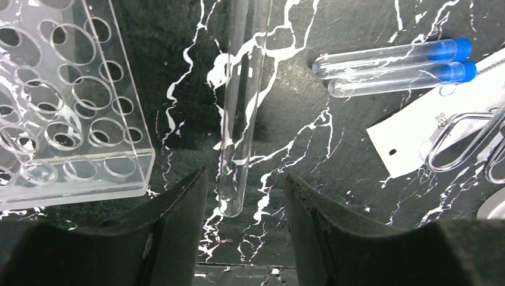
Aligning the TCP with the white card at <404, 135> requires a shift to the right.
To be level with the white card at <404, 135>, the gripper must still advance 1.5 in.
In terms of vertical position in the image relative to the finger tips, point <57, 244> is further down.
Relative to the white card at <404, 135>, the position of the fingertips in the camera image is lower.
